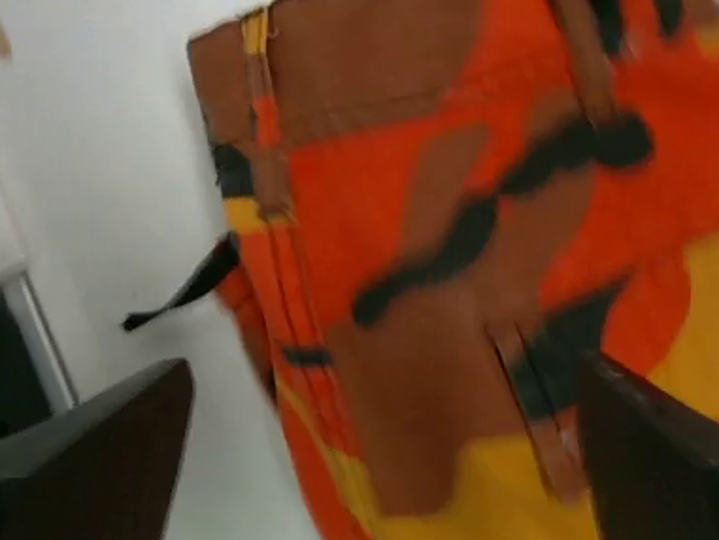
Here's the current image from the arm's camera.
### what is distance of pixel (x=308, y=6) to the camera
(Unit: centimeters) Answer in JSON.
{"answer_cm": 25.8}

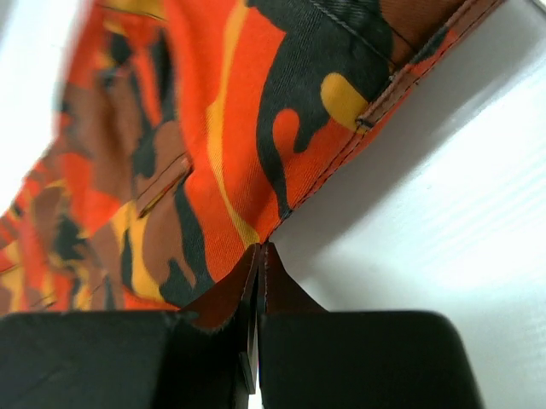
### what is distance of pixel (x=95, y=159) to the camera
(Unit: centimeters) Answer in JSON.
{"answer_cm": 22.1}

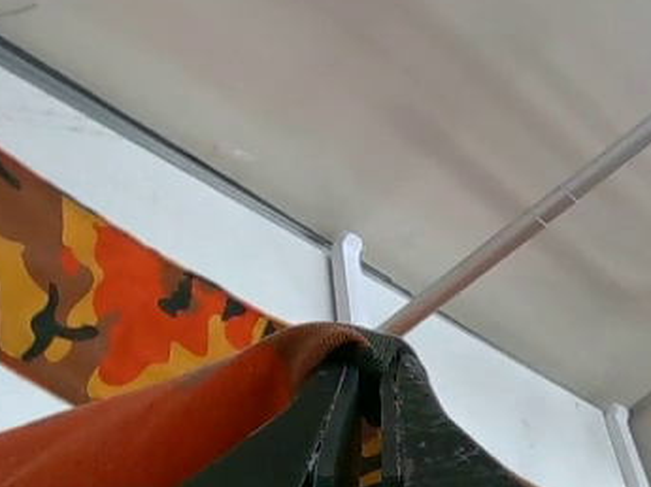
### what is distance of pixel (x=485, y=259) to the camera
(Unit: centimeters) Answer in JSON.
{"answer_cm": 67.4}

